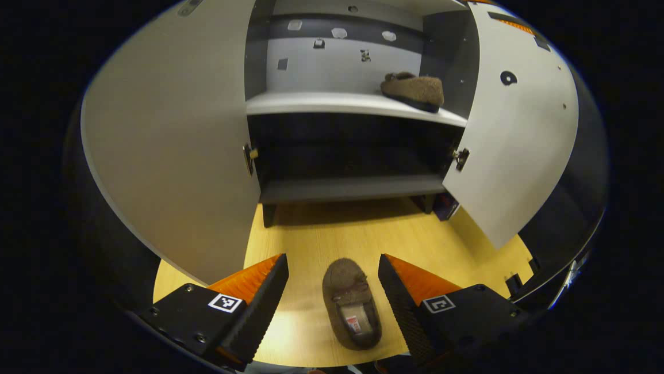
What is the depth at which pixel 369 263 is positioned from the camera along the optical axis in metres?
0.348

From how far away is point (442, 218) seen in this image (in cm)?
45.9

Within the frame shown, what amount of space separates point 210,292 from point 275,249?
0.326m

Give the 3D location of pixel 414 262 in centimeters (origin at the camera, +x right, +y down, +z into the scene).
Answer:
(18.5, 19.6, 35.3)

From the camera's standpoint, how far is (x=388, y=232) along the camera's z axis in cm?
42.8

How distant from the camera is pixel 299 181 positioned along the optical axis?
40.5 centimetres

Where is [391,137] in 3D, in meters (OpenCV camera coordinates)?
(0.196, -0.187, 0.567)

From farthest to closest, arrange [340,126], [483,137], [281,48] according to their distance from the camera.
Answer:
1. [340,126]
2. [281,48]
3. [483,137]

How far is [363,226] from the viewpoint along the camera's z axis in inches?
17.37

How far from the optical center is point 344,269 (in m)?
0.323

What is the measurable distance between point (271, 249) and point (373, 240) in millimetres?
233

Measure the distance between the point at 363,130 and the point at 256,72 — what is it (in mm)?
373

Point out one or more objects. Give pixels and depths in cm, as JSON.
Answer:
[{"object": "wood floor", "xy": [334, 239], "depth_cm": 40.3}]

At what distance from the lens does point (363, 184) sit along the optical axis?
402 millimetres

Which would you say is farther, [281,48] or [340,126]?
[340,126]

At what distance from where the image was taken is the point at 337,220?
0.453m

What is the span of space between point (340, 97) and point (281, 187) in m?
0.251
